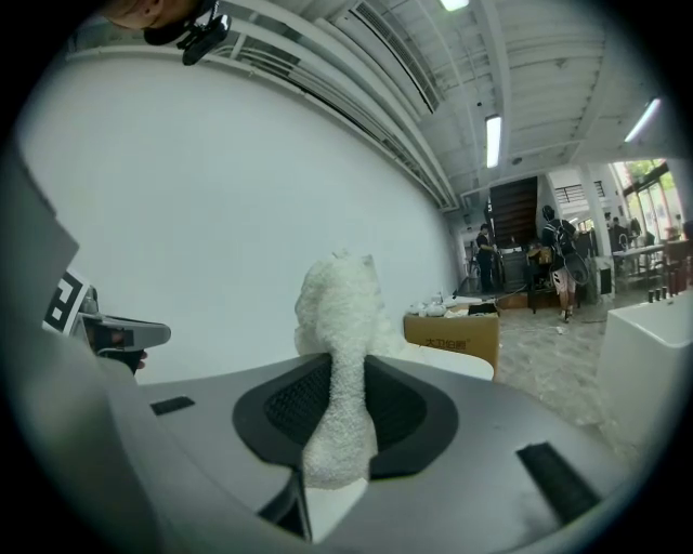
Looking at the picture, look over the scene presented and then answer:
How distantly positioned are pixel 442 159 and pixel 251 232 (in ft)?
11.170

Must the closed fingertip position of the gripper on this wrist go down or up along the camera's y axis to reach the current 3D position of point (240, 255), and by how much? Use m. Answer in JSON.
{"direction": "up", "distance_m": 0.125}

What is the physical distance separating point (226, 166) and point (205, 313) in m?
0.687

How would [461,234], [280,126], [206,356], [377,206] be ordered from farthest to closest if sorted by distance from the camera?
1. [461,234]
2. [377,206]
3. [280,126]
4. [206,356]

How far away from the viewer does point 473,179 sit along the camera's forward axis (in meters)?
2.893

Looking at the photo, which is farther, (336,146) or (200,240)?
(336,146)

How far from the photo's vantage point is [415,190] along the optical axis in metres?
2.576

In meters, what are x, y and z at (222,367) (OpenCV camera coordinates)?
(-0.502, 0.386, 0.509)

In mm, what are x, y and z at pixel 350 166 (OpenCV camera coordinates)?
(33, -950, 1305)

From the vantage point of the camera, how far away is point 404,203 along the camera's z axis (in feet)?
6.722

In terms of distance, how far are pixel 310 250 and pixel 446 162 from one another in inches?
130.89

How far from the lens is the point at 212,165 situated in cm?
55.4

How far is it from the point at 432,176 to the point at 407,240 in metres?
1.563

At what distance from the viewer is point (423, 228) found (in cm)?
251.1

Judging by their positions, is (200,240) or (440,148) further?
(440,148)

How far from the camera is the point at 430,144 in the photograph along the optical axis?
206.3cm

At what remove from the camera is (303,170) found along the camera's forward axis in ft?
3.084

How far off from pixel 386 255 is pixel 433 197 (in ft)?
10.209

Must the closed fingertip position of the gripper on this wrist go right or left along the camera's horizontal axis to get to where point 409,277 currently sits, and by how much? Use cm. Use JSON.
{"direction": "right", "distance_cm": 73.1}

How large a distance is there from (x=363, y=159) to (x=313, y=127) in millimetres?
626

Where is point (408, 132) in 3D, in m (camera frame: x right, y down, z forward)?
(0.737, -1.660, 1.509)

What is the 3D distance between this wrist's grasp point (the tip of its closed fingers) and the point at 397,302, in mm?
1517

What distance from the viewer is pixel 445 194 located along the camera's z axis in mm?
3168

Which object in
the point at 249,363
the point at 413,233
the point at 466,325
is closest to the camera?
the point at 249,363

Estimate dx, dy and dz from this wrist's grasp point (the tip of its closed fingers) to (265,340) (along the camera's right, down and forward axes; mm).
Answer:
(-358, 255, 555)

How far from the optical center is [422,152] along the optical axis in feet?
6.150

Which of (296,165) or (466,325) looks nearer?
(296,165)
